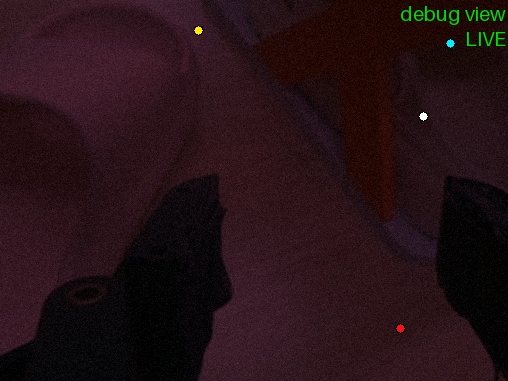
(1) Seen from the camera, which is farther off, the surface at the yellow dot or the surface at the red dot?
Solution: surface at the yellow dot
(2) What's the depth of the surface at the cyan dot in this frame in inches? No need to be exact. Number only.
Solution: 11
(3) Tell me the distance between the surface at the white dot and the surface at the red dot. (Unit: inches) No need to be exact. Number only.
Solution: 4
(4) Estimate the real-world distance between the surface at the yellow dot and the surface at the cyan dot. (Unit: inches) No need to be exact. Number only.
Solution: 7
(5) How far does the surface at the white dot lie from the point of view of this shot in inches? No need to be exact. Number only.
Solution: 9
